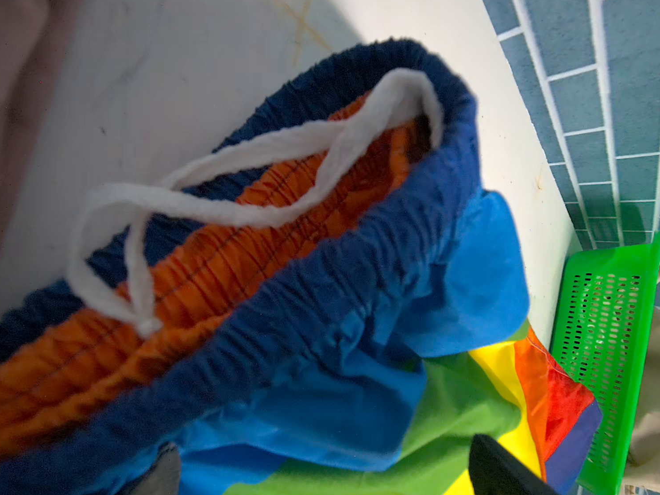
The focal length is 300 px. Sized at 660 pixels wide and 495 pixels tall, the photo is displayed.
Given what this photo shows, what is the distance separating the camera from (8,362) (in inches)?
2.37

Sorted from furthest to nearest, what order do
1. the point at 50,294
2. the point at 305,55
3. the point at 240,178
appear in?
1. the point at 305,55
2. the point at 240,178
3. the point at 50,294

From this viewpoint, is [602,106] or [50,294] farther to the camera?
[602,106]

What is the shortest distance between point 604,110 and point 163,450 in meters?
0.42

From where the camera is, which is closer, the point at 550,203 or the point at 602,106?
the point at 602,106

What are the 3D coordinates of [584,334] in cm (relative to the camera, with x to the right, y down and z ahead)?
(36.9, 11.9, 42.9)

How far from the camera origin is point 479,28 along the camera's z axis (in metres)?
0.22

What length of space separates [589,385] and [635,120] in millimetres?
317

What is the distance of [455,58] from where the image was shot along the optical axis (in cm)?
20.3

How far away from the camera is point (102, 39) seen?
7.8 cm

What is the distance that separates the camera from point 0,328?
6.4 centimetres

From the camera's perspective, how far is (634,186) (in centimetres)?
39.7

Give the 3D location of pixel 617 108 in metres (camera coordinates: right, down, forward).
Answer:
(0.271, -0.121, 0.299)

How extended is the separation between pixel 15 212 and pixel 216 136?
0.175 ft

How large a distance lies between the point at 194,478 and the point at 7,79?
105mm

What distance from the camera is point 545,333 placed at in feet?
1.45

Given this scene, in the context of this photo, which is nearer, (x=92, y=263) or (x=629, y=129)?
(x=92, y=263)

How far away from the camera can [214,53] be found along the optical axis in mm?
97

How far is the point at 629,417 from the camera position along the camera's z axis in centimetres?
36.5

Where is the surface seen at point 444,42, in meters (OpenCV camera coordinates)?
(0.069, -0.115, 0.193)

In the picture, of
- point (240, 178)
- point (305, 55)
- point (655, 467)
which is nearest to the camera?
point (240, 178)

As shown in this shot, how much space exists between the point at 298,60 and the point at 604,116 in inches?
13.63

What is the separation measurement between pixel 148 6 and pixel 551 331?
1.904 feet
